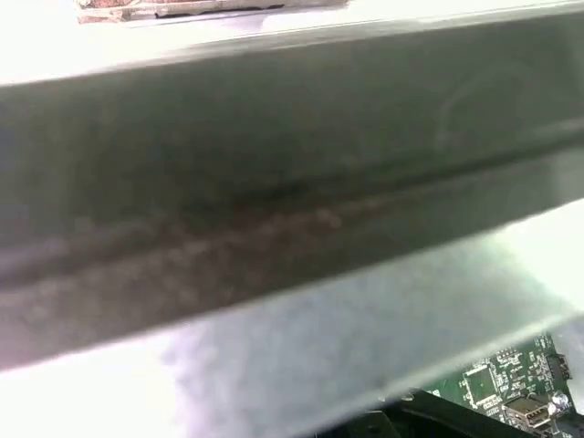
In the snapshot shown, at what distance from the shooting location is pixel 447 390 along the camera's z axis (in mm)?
179

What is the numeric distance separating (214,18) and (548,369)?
266 mm

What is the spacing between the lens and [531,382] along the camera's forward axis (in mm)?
190

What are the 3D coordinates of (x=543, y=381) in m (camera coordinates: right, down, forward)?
(0.135, 0.085, 0.192)

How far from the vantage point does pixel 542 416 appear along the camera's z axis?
0.174 metres

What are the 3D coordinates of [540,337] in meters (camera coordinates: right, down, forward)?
(0.136, 0.062, 0.195)

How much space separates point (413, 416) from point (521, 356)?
10.7cm

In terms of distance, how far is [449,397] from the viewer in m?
0.179

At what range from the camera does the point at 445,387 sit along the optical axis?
7.04 inches

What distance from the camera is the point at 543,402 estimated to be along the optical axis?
178 millimetres

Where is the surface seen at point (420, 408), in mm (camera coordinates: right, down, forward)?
(44, 63, 123)

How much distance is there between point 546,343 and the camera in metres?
0.195

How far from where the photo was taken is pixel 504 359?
7.42 inches

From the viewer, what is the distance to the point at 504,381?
187 mm
